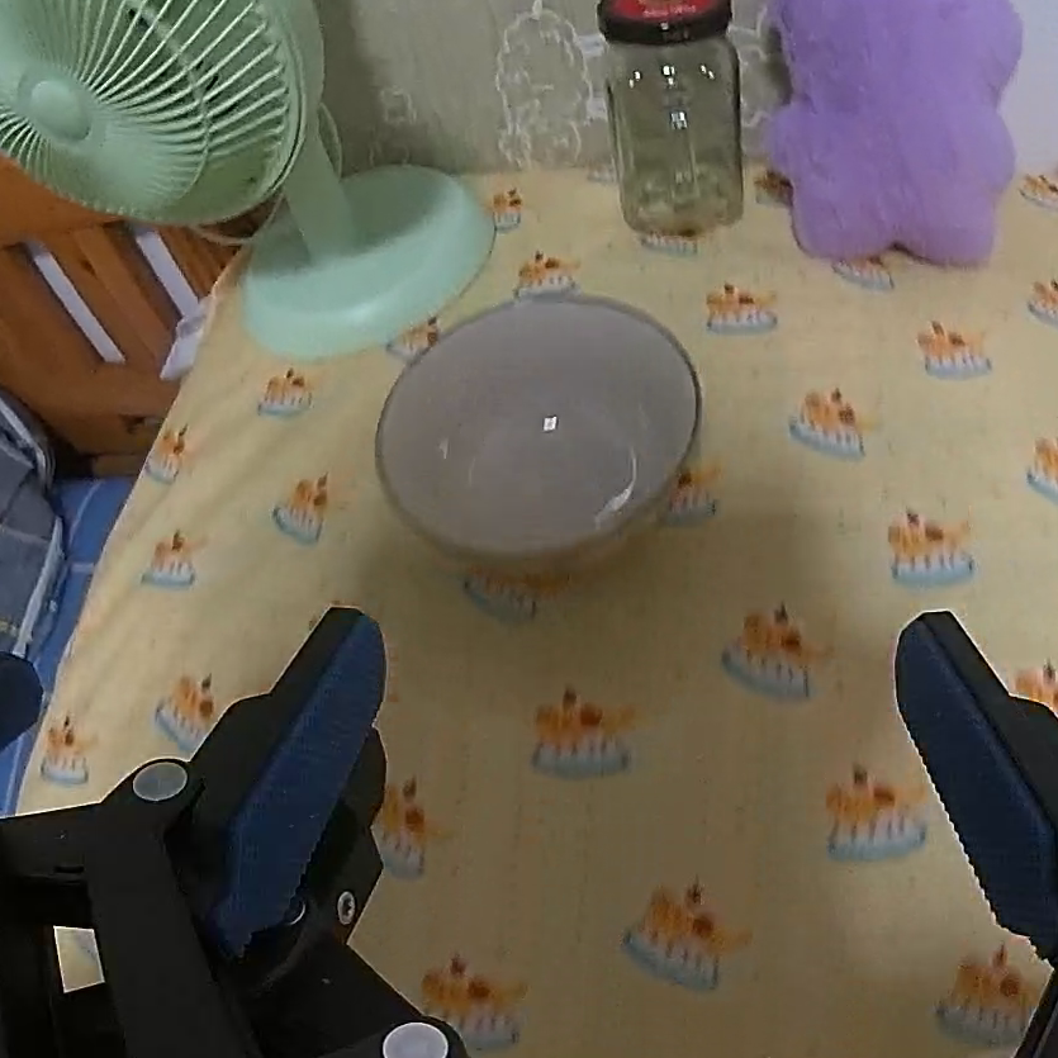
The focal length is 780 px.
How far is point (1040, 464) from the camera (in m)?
0.331
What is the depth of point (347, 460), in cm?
37.4
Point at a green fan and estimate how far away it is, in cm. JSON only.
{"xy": [126, 6], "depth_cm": 21.2}
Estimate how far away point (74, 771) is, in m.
0.271
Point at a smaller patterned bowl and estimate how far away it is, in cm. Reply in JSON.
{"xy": [541, 430], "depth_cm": 33.6}
